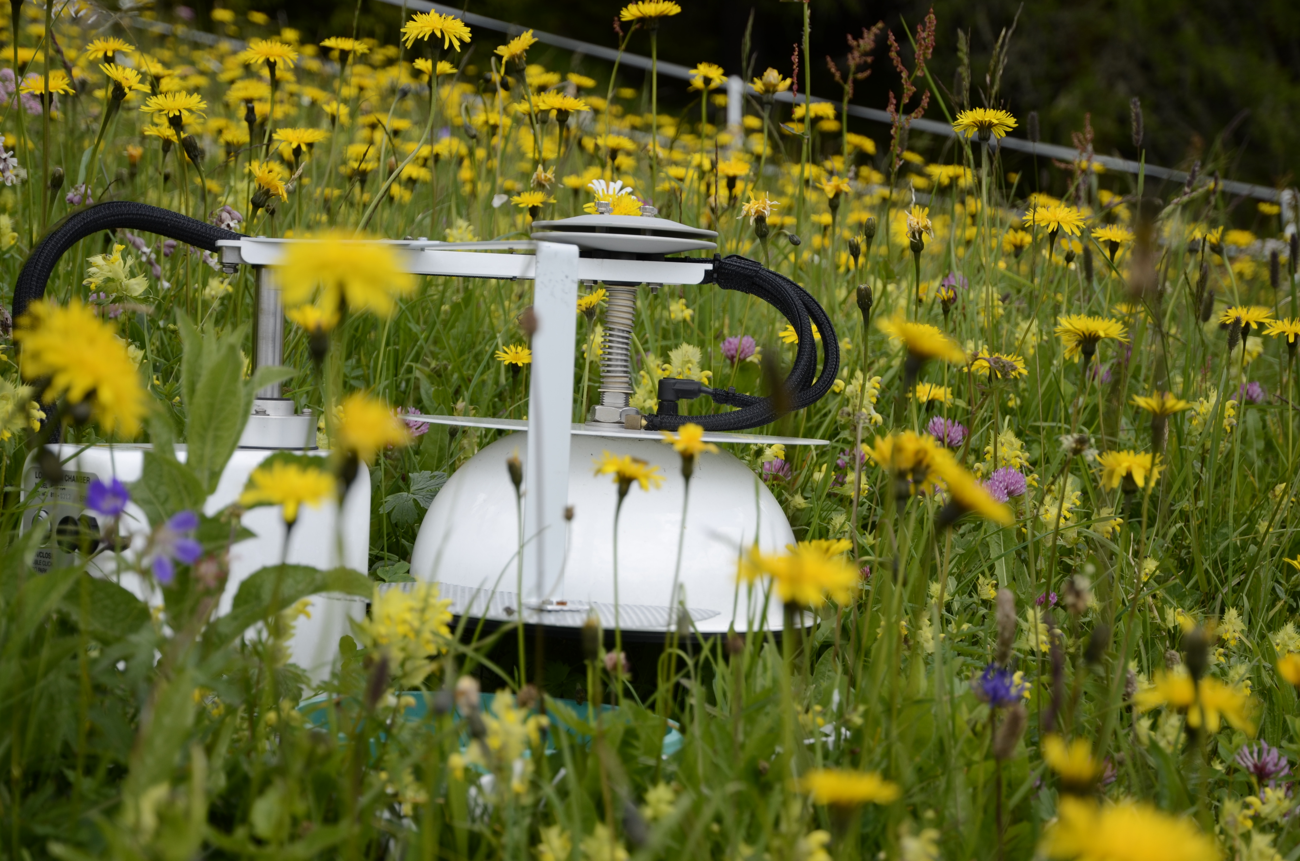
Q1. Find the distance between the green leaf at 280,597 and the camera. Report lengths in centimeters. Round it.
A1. approximately 71 cm

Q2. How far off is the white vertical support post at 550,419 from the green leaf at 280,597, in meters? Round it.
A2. approximately 0.19 m

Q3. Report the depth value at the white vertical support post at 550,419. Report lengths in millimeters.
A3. approximately 849 mm

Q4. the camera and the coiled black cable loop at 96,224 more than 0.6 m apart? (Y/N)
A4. Y

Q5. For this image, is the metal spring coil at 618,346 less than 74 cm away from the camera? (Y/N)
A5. N

